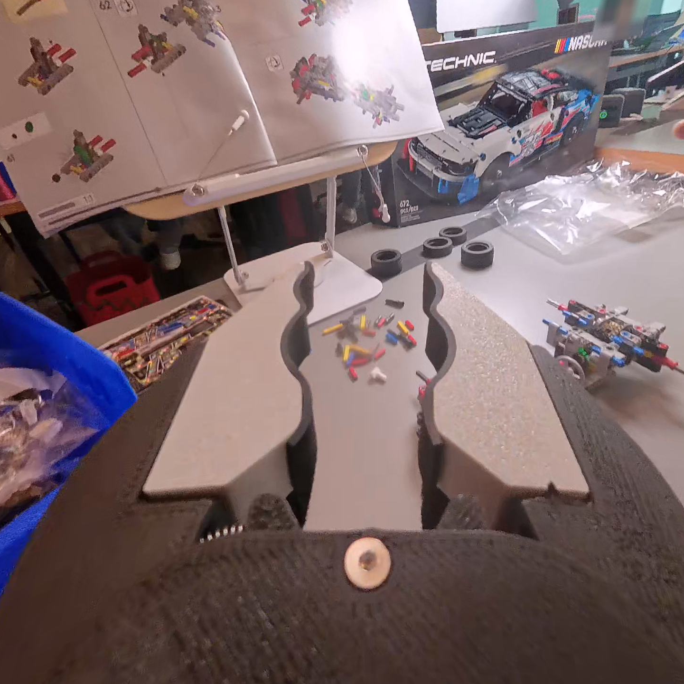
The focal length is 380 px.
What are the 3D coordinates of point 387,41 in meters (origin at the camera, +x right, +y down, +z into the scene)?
(0.059, -0.378, 0.435)

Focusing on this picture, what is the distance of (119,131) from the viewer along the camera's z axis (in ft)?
1.13

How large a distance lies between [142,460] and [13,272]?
3.12m

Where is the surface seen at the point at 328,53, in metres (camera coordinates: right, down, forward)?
(-0.013, -0.331, 0.402)

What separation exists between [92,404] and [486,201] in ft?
2.10

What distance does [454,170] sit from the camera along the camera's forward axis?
1.978 feet

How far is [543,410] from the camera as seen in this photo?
0.08 m

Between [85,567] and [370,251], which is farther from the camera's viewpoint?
[370,251]

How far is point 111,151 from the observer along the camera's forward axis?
0.35 m

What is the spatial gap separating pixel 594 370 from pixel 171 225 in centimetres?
212.1

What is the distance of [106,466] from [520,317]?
408mm

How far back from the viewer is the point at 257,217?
184.0 cm

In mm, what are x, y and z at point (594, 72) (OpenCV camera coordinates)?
(416, -443, 548)

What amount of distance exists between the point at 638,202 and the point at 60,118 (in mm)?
700

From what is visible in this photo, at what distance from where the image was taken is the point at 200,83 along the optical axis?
0.36 m

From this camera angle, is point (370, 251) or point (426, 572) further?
point (370, 251)

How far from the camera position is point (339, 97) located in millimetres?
412

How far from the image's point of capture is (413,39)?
45.2 centimetres

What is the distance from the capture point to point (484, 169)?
0.61m

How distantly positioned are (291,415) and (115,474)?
3.0 centimetres
